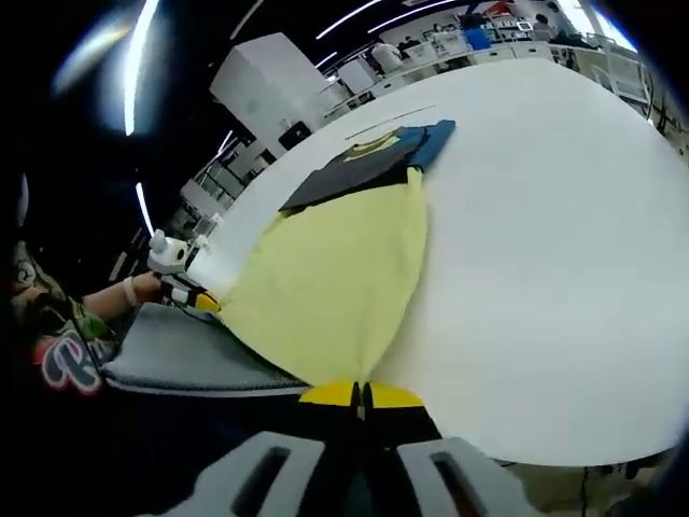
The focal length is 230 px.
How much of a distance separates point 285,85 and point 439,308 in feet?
10.591

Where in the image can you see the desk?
(538, 214)

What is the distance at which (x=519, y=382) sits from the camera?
0.267 ft

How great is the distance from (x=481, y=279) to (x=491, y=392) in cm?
7.0

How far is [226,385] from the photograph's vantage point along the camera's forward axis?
14.9 centimetres

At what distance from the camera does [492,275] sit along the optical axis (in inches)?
4.91

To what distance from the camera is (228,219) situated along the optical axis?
1102 mm

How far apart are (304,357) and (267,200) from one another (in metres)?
0.635

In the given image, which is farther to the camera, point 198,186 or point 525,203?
point 198,186

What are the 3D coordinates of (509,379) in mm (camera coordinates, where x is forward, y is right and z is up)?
(86, 76, -53)

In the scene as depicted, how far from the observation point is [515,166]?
159 mm

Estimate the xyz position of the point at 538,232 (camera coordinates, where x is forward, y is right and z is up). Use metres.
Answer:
(0.117, 0.123, 0.029)

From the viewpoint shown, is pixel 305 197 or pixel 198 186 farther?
pixel 198 186

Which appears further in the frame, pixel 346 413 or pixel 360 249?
pixel 360 249

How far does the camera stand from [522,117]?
0.192 meters

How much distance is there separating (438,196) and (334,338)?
0.157 metres

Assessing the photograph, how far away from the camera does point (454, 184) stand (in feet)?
0.639

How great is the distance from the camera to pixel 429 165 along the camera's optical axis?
9.48 inches
